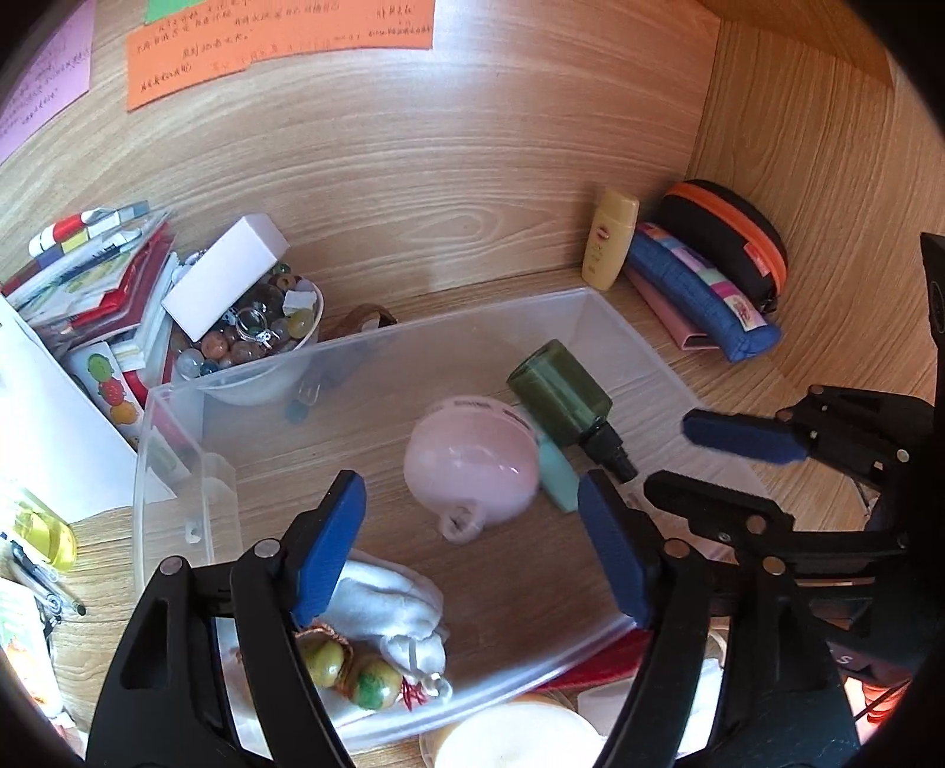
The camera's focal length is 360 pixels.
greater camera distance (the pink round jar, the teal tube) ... The teal tube
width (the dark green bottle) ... 4.1 centimetres
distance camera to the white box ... 15.7 centimetres
